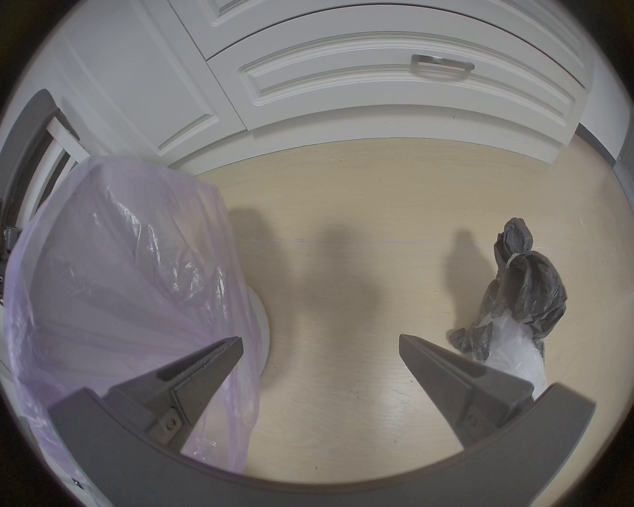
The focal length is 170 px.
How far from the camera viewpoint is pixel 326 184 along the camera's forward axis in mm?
299

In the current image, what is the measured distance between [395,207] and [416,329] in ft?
0.574

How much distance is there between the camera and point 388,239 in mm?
228

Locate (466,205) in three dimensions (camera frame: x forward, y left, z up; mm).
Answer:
(212, -236, 77)

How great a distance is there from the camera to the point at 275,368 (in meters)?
0.197

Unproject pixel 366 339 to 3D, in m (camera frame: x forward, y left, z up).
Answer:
(0.185, -0.059, -0.101)

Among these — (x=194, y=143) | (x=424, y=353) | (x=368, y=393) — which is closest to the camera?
(x=424, y=353)

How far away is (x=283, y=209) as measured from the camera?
11.97 inches

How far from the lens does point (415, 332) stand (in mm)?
172

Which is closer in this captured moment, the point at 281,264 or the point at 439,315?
the point at 439,315

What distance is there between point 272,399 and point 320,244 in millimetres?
229

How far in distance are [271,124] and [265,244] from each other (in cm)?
27.3

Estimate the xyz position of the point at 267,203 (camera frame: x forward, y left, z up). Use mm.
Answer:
(321, 98, 98)

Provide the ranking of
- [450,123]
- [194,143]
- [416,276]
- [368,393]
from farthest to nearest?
[194,143] → [450,123] → [416,276] → [368,393]

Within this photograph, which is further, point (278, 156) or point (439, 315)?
point (278, 156)

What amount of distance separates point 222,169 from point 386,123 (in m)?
0.457

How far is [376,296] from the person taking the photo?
7.95 inches

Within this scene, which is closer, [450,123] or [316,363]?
[316,363]

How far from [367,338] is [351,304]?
45mm

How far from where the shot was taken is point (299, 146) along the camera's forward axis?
37.1 centimetres

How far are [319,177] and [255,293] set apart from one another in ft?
0.781

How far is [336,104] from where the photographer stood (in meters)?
0.256

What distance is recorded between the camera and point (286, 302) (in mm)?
231
